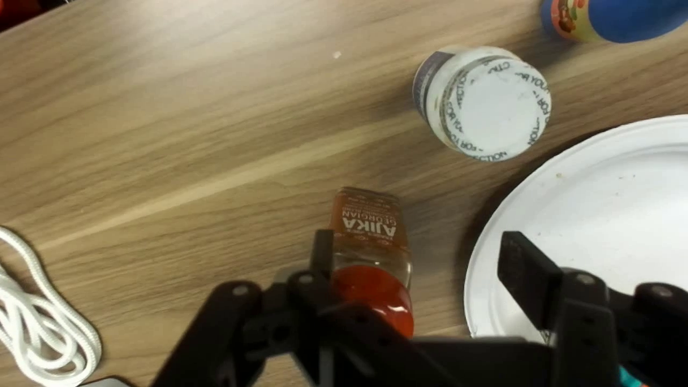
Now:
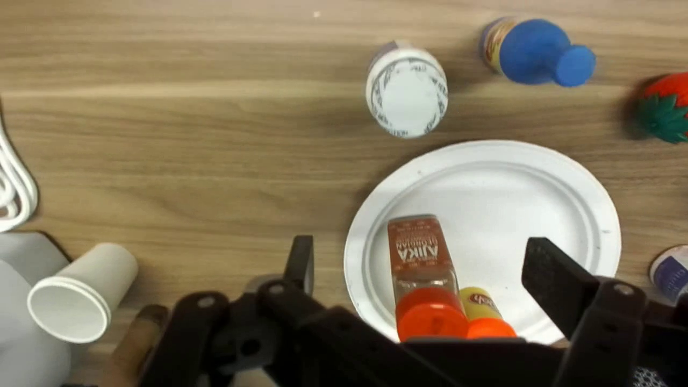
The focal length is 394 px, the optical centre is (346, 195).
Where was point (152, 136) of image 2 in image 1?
[198, 244]
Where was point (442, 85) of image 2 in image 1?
[537, 78]
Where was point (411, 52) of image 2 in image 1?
[476, 53]
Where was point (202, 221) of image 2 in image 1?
hidden
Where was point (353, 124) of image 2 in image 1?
[415, 161]
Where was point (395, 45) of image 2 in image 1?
[447, 53]
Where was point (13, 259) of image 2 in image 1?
out of view
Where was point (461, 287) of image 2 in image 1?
hidden
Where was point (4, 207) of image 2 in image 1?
[70, 362]
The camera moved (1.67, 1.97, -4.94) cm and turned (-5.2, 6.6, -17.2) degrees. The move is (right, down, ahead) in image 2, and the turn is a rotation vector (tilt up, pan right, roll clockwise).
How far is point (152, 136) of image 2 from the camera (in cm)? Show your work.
Match in image 1: (198, 244)
Lens distortion: small
Without the rotation = (198, 244) rotated by (5.2, -6.6, 17.2) degrees = (142, 155)
Parallax in y = 155 - 136 = 19 px
Pixels from centre = 155 - 195 = -40 px
Depth = (focal length * move down - pixels from centre * move ahead) / parallax = (394 * 1.97 - (-40) * (-4.94)) / 19 = (776.18 - 197.6) / 19 = 578.58 / 19 = 30.5 cm
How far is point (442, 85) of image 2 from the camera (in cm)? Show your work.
Match in image 1: (537, 78)
Lens distortion: small
Without the rotation = (537, 78) rotated by (5.2, -6.6, 17.2) degrees = (518, 100)
Parallax in x = 518 - 442 = 76 px
Pixels from centre = 518 - 346 = 172 px
Depth = (focal length * move right - pixels from centre * move ahead) / parallax = (394 * 1.67 - 172 * (-4.94)) / 76 = (657.98 - (-849.68)) / 76 = 1507.66 / 76 = 19.8 cm
